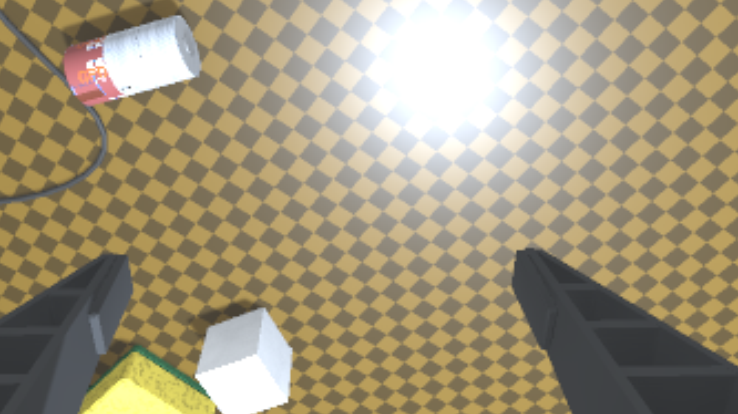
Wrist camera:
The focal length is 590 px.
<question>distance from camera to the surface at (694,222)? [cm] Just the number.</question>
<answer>39.2</answer>
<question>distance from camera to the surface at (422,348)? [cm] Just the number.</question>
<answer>43.5</answer>
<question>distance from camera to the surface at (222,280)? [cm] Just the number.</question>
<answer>39.5</answer>
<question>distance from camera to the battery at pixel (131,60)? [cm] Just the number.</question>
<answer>28.2</answer>
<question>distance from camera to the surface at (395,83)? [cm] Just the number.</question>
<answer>33.1</answer>
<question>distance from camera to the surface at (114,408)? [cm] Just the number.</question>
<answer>40.4</answer>
